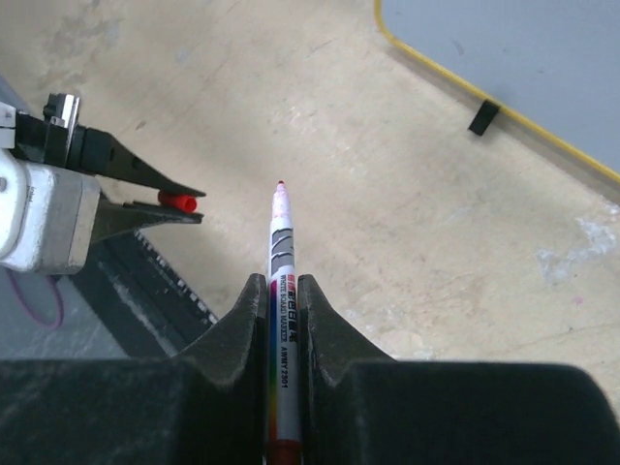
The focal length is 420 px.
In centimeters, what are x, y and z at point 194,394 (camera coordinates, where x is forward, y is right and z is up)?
(3.8, -1.1, -1.5)

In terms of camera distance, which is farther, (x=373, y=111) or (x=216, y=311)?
(x=216, y=311)

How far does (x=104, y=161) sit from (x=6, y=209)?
0.227 ft

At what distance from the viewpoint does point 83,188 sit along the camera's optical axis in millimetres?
162

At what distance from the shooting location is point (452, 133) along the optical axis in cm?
36.6

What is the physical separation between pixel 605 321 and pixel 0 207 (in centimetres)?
38.9

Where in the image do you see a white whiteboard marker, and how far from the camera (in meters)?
(281, 247), 0.154 meters

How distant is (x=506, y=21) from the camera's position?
276mm

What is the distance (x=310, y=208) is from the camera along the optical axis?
0.40m

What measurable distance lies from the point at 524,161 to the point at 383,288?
155 millimetres

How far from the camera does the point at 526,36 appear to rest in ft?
0.90

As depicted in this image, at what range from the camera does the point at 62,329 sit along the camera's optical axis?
493mm

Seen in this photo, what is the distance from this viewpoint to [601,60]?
25.1 centimetres

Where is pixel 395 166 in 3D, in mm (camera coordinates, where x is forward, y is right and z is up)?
(380, 76, 59)

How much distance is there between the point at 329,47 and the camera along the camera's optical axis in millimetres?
402

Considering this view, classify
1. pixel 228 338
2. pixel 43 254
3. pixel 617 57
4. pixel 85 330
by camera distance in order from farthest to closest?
pixel 85 330 → pixel 617 57 → pixel 43 254 → pixel 228 338

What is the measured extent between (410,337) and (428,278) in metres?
0.05

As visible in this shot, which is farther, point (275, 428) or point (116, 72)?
point (116, 72)
